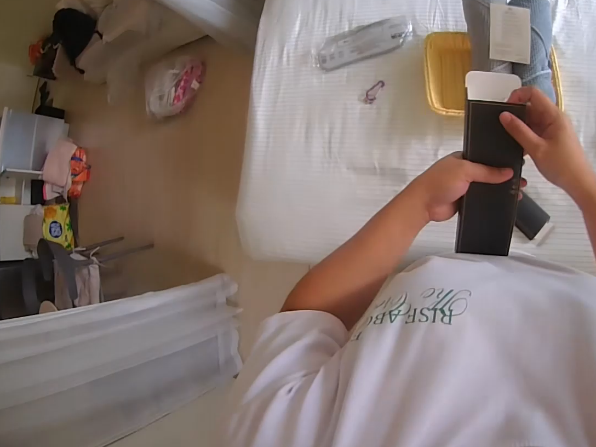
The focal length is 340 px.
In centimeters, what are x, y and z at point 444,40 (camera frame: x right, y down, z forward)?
(36.1, -47.3, 71.3)

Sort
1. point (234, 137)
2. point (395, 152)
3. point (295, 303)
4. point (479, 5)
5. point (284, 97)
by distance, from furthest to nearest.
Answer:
1. point (234, 137)
2. point (284, 97)
3. point (395, 152)
4. point (479, 5)
5. point (295, 303)

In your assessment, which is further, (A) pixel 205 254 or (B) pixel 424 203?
(A) pixel 205 254

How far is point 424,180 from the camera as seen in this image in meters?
0.356

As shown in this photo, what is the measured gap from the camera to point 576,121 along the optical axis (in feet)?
1.934

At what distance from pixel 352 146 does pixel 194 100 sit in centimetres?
139.6

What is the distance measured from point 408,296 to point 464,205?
0.183 meters

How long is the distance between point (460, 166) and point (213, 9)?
1355 millimetres

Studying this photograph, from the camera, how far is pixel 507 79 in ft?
1.002

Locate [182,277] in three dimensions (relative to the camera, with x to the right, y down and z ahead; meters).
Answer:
(-0.746, 0.346, 2.069)

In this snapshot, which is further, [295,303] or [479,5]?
[479,5]

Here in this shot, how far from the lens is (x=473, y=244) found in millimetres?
373

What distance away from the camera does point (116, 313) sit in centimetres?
100.3

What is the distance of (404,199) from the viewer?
373 mm

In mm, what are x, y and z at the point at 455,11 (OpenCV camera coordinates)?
(413, -588, 720)

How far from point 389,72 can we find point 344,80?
13.4 cm

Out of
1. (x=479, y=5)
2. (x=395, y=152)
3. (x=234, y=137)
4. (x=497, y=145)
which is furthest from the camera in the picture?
(x=234, y=137)

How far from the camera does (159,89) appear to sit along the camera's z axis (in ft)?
5.938

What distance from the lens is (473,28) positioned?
603 mm

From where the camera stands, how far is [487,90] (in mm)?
310

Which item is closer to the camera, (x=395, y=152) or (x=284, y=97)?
(x=395, y=152)

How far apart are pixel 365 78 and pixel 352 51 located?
0.094m

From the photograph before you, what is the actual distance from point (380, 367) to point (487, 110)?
291mm
